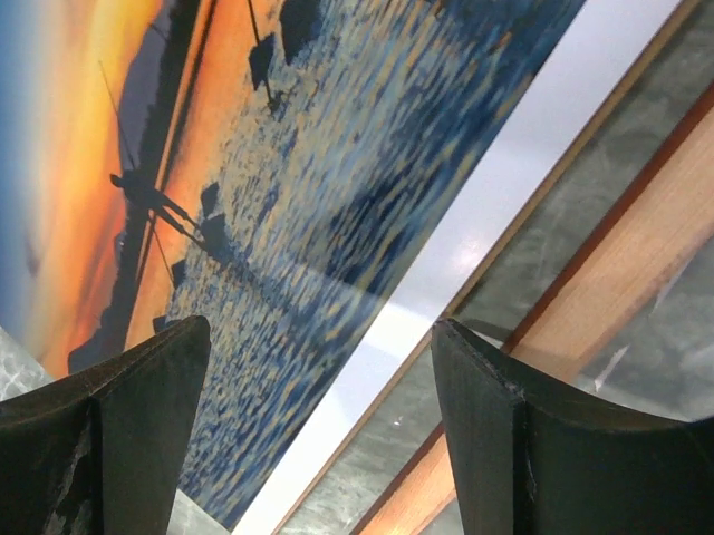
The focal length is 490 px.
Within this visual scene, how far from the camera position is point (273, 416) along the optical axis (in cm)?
21.5

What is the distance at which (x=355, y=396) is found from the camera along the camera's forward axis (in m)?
0.189

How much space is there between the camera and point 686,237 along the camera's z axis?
12.0cm

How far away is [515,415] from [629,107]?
0.081m

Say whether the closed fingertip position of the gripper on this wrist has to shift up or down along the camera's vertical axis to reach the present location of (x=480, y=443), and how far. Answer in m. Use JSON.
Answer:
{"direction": "down", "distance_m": 0.018}

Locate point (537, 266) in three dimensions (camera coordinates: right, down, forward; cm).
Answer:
(5.1, 0.0, 14.0)

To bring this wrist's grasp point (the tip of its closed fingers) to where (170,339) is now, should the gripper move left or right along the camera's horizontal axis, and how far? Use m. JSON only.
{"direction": "left", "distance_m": 0.034}

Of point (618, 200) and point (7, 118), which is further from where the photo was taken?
point (7, 118)

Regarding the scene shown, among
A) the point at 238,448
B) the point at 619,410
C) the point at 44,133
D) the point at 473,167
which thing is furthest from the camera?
the point at 238,448

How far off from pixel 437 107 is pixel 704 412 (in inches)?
4.39

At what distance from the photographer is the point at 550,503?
6.8 cm

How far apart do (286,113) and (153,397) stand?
0.312ft

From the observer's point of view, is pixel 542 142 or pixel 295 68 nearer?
pixel 542 142

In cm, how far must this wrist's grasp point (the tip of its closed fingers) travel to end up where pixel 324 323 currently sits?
3.2

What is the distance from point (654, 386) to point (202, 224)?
16.1 centimetres

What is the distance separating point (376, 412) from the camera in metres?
0.189

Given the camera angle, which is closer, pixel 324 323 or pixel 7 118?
pixel 324 323

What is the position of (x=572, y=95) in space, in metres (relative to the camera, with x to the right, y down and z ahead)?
(0.052, -0.042, 0.119)

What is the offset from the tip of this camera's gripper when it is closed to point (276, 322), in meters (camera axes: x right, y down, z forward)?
(-0.021, 0.004, 0.042)

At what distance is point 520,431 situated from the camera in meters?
0.078

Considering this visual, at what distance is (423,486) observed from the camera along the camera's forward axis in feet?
0.618

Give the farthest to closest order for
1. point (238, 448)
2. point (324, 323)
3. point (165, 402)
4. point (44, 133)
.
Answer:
point (238, 448)
point (44, 133)
point (324, 323)
point (165, 402)

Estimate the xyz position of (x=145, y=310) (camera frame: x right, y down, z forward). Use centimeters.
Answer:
(-10.1, 2.0, 22.6)

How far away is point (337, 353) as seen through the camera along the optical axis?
184mm

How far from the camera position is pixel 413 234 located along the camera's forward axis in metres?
0.152

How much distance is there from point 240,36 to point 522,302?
0.392 ft
